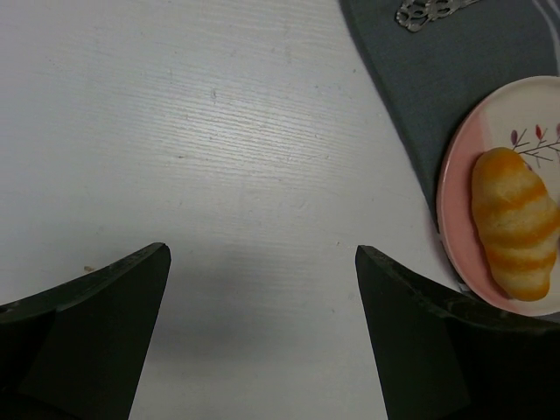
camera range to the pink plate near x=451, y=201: 28.4 cm
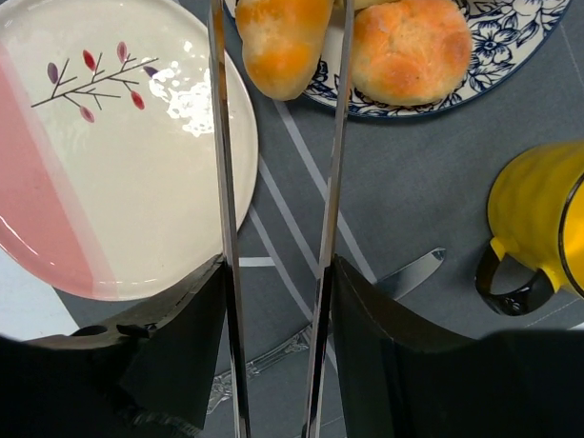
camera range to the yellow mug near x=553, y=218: 17.9 cm
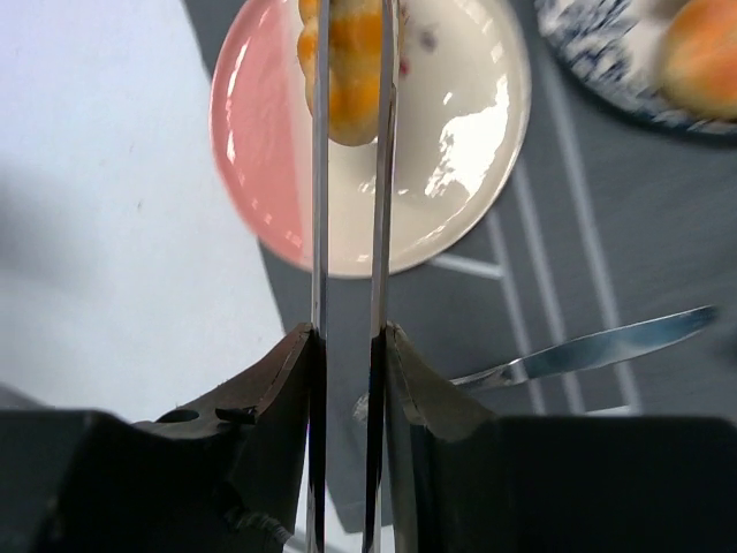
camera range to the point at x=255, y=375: 9.8 cm
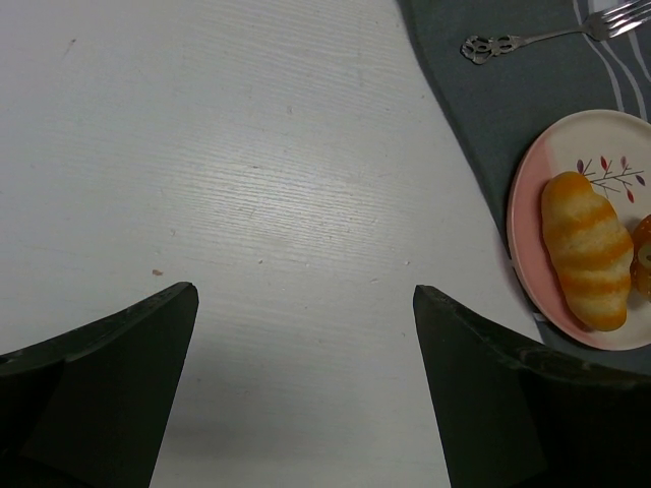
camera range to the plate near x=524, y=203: 32.8 cm
